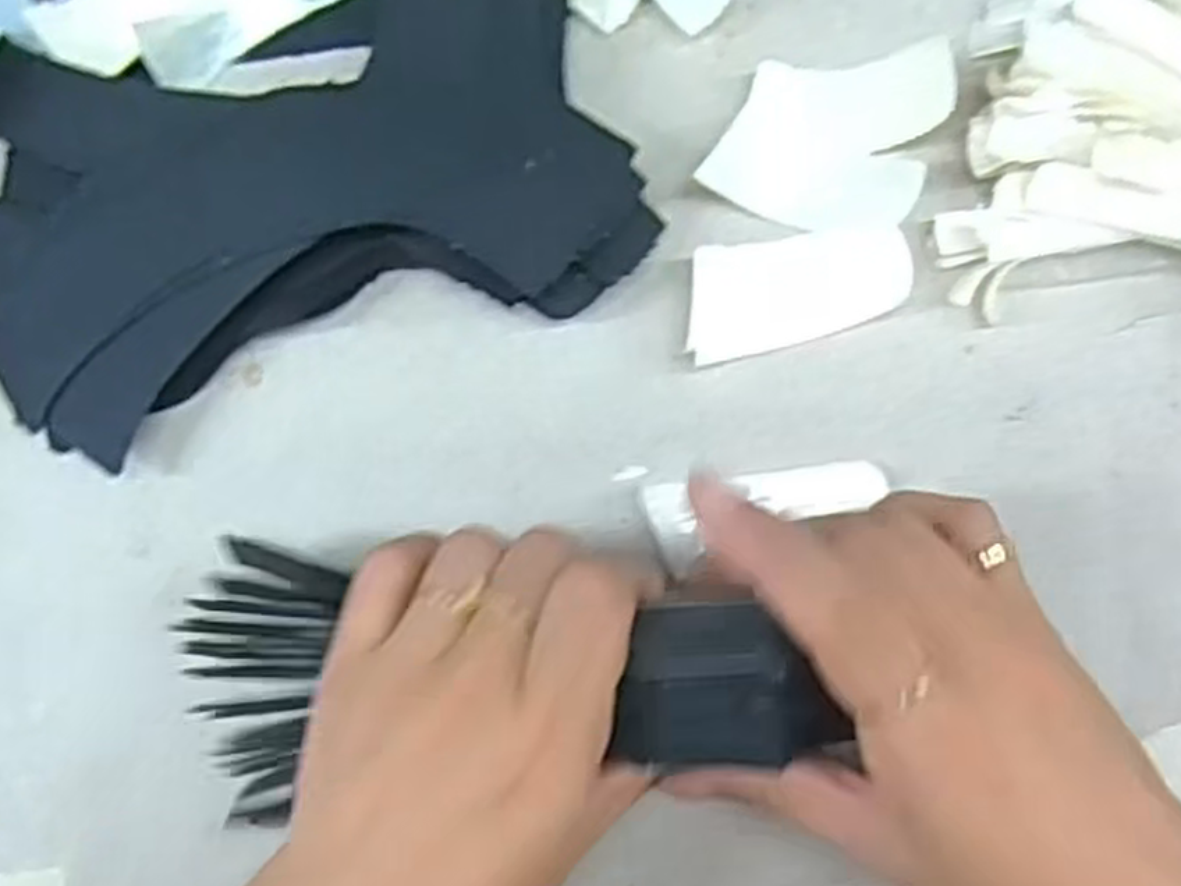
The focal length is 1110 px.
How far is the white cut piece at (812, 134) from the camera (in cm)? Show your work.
Opposite edges: (708, 154), (946, 122)
Physical span: about 6.7 cm
Span in pixels = sqrt((946 - 708)^2 + (154 - 122)^2) = 240 px
Depth = focal length * physical span / span in pixels = 1110 * 6.7 / 240 = 31.0 cm
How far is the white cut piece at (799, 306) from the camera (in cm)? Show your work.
Opposite edges: (688, 310), (914, 272)
Physical span: about 6.5 cm
Span in pixels = sqrt((914 - 688)^2 + (310 - 272)^2) = 229 px
Depth = focal length * physical span / span in pixels = 1110 * 6.5 / 229 = 31.5 cm
